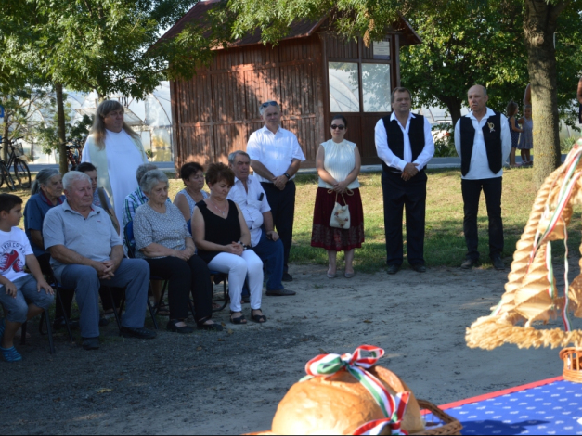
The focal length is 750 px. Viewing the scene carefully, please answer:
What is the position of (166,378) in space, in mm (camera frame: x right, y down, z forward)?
(-870, 1127, 5250)

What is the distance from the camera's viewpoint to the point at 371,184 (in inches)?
632

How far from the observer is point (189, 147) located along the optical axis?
2151cm

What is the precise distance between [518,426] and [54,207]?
16.2ft

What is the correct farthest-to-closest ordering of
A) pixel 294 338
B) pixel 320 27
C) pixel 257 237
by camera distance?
pixel 320 27, pixel 257 237, pixel 294 338

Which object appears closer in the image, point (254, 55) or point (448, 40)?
point (254, 55)

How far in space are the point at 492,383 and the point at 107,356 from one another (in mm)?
2961

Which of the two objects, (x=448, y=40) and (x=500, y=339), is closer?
(x=500, y=339)

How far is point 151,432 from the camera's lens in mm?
4163

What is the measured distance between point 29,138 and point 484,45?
24908 millimetres

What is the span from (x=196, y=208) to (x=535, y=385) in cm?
470

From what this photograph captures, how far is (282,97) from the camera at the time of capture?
19.4m

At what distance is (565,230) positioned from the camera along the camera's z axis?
2826mm

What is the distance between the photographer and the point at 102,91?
635 inches

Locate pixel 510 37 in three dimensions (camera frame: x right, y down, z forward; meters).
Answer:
(8.17, -6.71, 27.71)

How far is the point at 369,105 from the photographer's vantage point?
773 inches

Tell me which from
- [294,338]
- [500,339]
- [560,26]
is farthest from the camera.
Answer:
[560,26]

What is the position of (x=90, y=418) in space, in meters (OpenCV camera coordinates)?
(-1.19, 1.19, 4.45)

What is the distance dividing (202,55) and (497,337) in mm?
16183

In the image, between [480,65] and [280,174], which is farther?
[480,65]

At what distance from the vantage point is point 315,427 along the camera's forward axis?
6.77ft

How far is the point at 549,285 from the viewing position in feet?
8.98

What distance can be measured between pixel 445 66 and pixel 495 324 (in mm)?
27913
